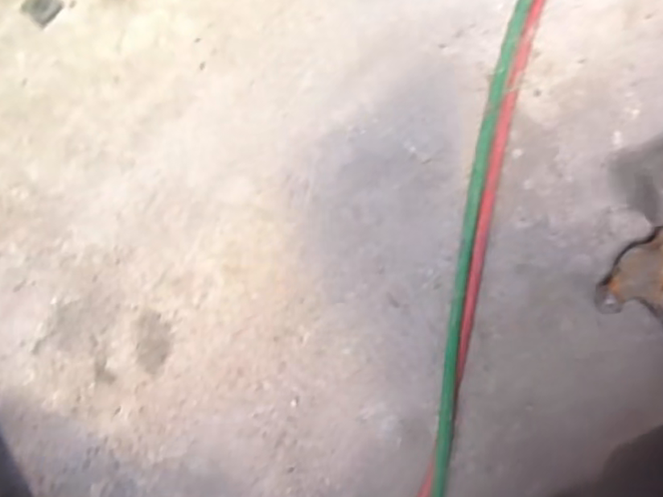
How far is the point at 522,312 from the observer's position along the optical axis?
56.6cm

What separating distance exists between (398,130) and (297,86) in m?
0.114

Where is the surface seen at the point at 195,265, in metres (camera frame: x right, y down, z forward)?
(-0.130, 0.017, 0.607)

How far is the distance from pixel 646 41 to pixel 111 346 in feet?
2.027

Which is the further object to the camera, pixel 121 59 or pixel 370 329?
pixel 121 59

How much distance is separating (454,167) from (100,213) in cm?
35.5

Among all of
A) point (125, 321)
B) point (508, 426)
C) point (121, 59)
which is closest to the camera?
point (508, 426)

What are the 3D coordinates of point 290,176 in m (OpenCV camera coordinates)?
(-0.039, -0.072, 0.619)

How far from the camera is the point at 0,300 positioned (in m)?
0.625

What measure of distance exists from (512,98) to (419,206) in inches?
5.72

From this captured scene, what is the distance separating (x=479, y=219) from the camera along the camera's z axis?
1.900 feet

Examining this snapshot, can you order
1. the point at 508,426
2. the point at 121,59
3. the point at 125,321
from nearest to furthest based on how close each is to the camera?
the point at 508,426 < the point at 125,321 < the point at 121,59

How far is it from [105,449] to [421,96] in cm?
45.4

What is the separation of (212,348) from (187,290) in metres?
0.061

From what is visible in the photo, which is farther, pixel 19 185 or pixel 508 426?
pixel 19 185

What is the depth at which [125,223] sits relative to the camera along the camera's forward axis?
2.063 ft

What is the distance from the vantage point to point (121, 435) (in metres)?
0.582

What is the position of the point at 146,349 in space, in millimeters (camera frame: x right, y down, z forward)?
(-173, 97, 598)

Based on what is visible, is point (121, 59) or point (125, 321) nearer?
point (125, 321)

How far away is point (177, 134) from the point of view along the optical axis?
2.123 ft

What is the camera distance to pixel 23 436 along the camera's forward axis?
59.0 cm

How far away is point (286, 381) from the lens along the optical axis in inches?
22.67

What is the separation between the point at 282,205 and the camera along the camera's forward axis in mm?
614
